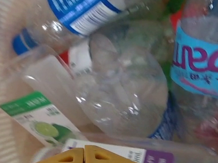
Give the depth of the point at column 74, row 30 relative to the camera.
From the lens, the point at column 74, row 30 is about 18.4 cm away.
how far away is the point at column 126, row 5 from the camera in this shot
The camera is separated from the point at column 126, row 5 by 17.8 cm.
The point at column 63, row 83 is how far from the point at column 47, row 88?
The point at column 63, row 83 lies at a distance from the point at column 47, row 88 of about 1.3 cm.
